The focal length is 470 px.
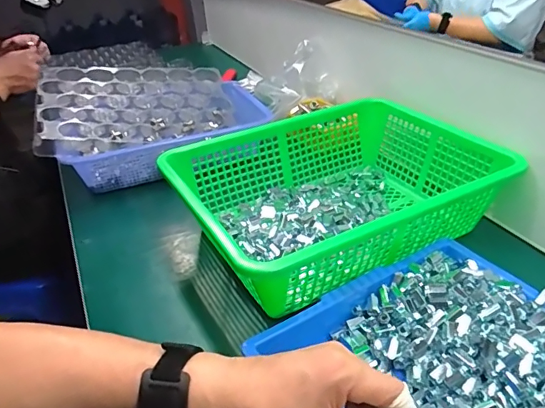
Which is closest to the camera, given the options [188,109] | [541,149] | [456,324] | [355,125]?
[456,324]

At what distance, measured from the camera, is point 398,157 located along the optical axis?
2.482 feet

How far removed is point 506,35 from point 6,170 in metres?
1.389

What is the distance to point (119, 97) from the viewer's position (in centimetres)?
88.7

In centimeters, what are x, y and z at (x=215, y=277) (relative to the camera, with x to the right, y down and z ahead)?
(-7.4, 9.6, 60.7)

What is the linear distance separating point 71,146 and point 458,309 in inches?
23.53

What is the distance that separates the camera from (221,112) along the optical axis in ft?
2.954

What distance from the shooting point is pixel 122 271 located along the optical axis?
0.624m

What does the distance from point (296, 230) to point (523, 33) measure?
1.179 metres

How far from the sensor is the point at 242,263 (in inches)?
17.00

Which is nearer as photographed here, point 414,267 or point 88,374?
point 88,374

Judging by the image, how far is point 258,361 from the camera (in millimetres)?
344

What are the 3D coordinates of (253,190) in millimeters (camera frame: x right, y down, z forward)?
(-29, -20, 719)

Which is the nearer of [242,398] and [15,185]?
[242,398]

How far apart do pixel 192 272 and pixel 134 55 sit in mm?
1026

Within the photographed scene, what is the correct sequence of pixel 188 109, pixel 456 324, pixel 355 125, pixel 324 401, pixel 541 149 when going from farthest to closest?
pixel 188 109 → pixel 355 125 → pixel 541 149 → pixel 456 324 → pixel 324 401

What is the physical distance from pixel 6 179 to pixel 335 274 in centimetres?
77.4

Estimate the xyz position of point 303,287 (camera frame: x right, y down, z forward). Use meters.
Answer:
(0.033, 0.091, 0.508)

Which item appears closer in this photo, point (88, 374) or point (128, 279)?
point (88, 374)

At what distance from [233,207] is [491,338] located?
395 mm

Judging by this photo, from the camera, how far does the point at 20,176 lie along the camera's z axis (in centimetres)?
99.3

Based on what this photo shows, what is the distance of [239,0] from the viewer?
149.7cm

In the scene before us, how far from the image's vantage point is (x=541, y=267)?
0.607 metres
